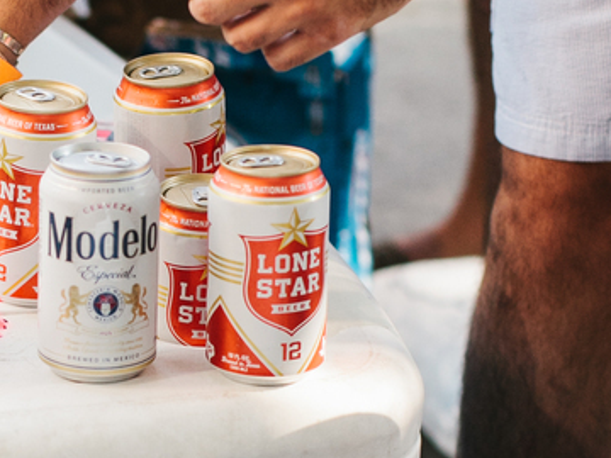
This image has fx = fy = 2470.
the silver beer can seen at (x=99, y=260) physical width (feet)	0.2
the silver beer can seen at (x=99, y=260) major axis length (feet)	0.4
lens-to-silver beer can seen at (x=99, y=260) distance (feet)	4.0
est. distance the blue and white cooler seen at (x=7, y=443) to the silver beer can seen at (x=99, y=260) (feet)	0.3
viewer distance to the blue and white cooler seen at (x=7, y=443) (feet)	3.9
